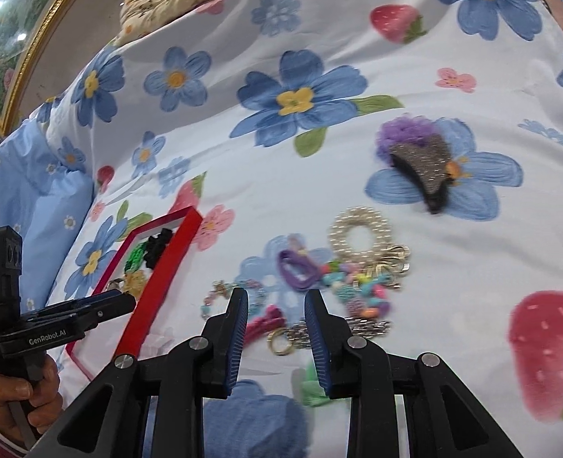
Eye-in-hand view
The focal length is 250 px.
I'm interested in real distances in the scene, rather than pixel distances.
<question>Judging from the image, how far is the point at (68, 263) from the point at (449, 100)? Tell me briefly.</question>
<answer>Straight line: 1.003 meters.</answer>
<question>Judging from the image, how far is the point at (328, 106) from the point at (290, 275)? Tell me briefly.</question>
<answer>Straight line: 0.313 meters.</answer>
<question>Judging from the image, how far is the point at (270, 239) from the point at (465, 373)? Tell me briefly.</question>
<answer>Straight line: 0.223 meters.</answer>
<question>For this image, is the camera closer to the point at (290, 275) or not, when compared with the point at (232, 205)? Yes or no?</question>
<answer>Yes</answer>
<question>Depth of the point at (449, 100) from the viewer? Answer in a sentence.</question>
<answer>The depth is 0.287 meters.</answer>
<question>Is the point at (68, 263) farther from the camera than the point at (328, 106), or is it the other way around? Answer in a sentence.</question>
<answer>The point at (68, 263) is farther.</answer>
